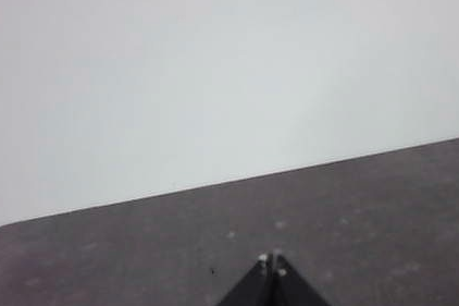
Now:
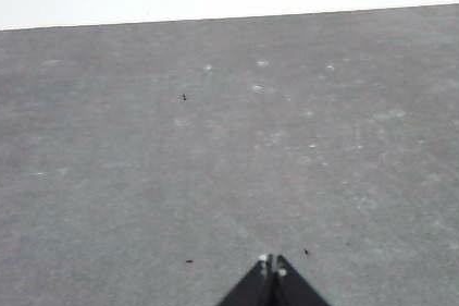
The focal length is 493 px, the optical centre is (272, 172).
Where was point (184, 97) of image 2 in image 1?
[212, 271]
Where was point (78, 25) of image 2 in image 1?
[112, 203]
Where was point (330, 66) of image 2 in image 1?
[343, 221]
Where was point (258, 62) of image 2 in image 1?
[277, 224]
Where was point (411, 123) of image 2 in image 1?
[427, 277]
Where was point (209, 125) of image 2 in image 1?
hidden
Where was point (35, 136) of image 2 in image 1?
out of view
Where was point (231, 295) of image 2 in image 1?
on the gripper
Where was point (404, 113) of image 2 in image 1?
[418, 266]
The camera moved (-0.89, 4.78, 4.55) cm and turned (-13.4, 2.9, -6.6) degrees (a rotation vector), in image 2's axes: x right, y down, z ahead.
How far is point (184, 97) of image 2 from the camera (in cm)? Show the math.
Match in image 1: (212, 271)
Lens distortion: small
Corrected for the turn = (212, 271) rotated by (13.4, -2.9, 6.6) degrees = (183, 146)
Shift in y = 146 - 97 = 49 px
Pixels from centre = 146 - 172 = -26 px
Depth = (focal length * move down - pixels from centre * move ahead) / shift = (493 * 4.78 - (-26) * 4.55) / 49 = (2356.54 - (-118.3)) / 49 = 2474.84 / 49 = 50.5 cm
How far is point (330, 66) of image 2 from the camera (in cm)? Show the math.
Match in image 1: (343, 221)
Lens distortion: small
Corrected for the turn = (343, 221) rotated by (13.4, -2.9, 6.6) degrees = (318, 112)
Shift in y = 112 - 66 = 46 px
Pixels from centre = 112 - 172 = -60 px
Depth = (focal length * move down - pixels from centre * move ahead) / shift = (493 * 4.78 - (-60) * 4.55) / 46 = (2356.54 - (-273)) / 46 = 2629.54 / 46 = 57.2 cm
